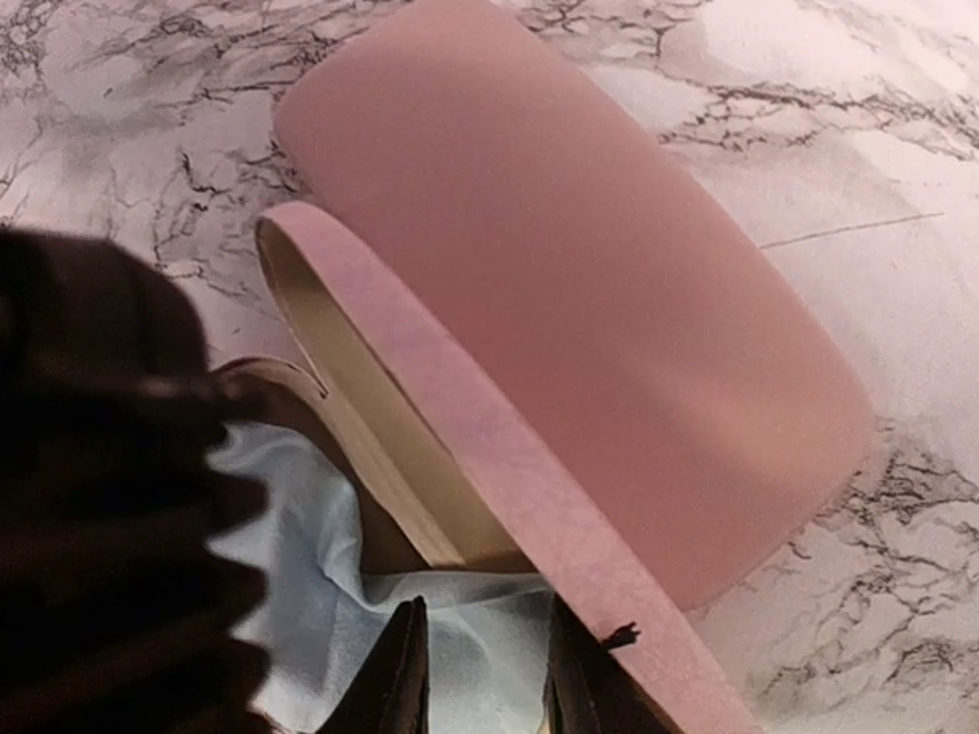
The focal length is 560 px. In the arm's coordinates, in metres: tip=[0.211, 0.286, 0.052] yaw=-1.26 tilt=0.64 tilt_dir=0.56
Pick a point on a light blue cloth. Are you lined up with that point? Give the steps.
Light blue cloth: pixel (322, 620)
Spot straight below the gripper: (506, 590)
Error right in the picture ≈ -0.050 m
Error up in the picture ≈ -0.014 m
Picture right, in the arm's axes = (cos(yaw), sin(yaw)) = (cos(-1.26), sin(-1.26)) = (0.306, -0.952)
Picture up, in the arm's axes = (-sin(yaw), cos(yaw)) = (0.952, 0.306)
Move = error right × picture right + error up × picture up = -0.050 × (0.306, -0.952) + (-0.014) × (0.952, 0.306) = (-0.029, 0.043) m
Goal = tip + move = (0.211, 0.286) + (-0.029, 0.043) = (0.182, 0.329) m
Distance to move = √((-0.029)² + 0.043²) = 0.052 m
Lined up (within 0.02 m)? 0.052 ≥ 0.02, so no
